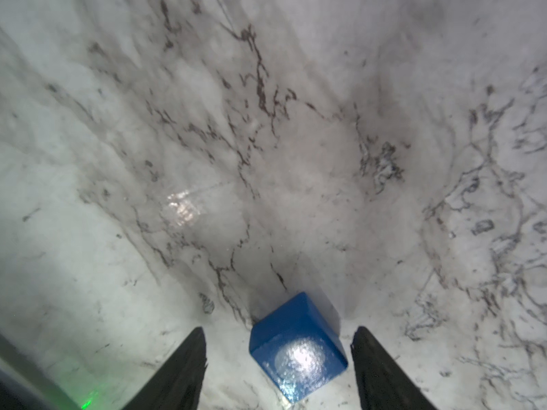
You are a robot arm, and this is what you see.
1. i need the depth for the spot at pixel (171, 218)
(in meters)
about 0.097 meters
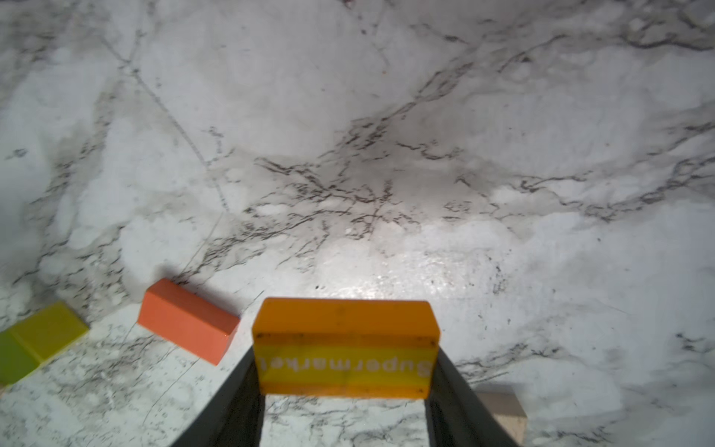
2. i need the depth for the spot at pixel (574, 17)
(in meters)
about 0.111 meters
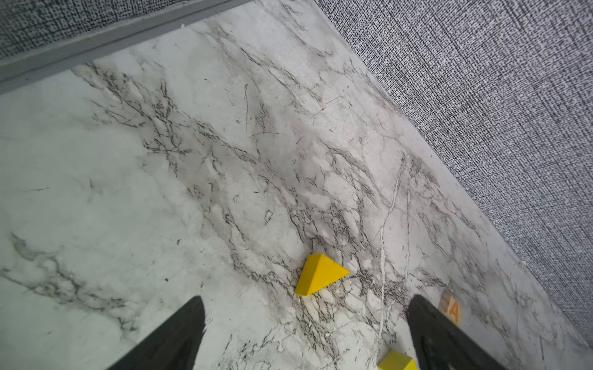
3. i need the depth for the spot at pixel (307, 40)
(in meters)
about 0.338 meters
